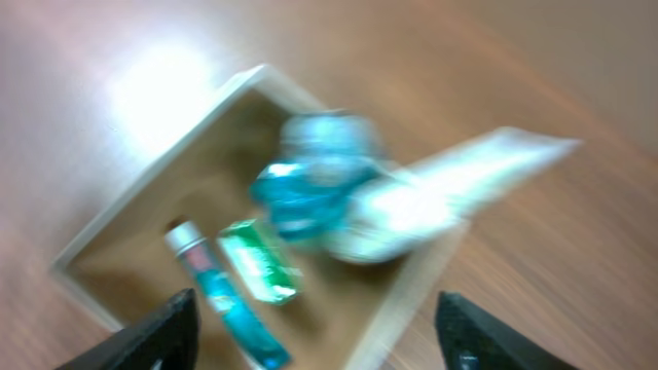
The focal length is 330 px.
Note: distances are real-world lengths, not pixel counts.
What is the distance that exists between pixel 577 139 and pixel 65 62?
571mm

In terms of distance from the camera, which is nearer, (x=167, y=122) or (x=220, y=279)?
(x=220, y=279)

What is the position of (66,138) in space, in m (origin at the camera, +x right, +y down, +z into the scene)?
(-0.246, -0.044, 0.314)

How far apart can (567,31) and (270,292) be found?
0.41 m

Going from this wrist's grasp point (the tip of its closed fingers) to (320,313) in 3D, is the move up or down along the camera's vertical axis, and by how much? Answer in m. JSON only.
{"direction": "down", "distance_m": 0.081}

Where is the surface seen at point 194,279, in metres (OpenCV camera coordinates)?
(-0.115, 0.083, 0.292)

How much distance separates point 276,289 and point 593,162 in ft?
1.30

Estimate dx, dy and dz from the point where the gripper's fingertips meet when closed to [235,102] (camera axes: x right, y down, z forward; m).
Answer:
(-0.067, -0.096, 0.154)

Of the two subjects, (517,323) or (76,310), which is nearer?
(76,310)

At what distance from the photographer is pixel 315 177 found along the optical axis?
17.8 cm

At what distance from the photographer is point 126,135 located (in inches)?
12.69

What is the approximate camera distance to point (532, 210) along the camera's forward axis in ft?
1.17

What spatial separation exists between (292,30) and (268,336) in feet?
1.06

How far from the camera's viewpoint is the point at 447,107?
14.98 inches

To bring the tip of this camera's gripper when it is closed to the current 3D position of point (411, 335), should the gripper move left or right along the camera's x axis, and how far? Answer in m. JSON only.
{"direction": "right", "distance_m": 0.079}

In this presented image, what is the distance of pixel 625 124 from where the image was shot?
395 mm

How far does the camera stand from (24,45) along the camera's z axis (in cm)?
33.5

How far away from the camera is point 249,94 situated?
0.25 metres

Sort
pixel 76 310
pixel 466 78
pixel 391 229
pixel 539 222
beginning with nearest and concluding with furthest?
pixel 391 229
pixel 76 310
pixel 539 222
pixel 466 78

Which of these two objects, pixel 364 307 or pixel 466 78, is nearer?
pixel 364 307

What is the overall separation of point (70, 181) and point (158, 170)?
14.1 centimetres

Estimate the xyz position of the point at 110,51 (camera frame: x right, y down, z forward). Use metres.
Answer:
(-0.225, -0.139, 0.346)

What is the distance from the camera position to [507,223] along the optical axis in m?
0.35

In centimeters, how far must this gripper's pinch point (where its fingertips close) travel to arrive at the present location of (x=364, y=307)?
22.7

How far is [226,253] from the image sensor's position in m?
0.30

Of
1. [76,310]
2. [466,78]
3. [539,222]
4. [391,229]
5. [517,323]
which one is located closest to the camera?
[391,229]

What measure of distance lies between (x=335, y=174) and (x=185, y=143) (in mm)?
122
